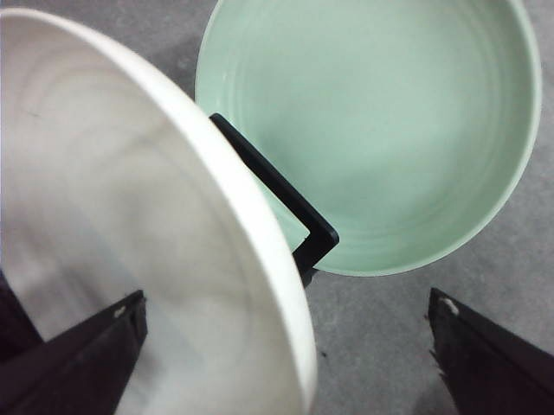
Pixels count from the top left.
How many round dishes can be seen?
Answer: Two
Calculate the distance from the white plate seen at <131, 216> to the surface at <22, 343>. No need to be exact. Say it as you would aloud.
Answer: Sixteen centimetres
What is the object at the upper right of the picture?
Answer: A pale green plate
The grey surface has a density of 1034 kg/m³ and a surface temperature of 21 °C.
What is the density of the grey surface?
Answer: 1034 kg/m³
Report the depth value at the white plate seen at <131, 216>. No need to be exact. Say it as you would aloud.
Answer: Sixteen centimetres
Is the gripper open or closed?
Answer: The gripper is open.
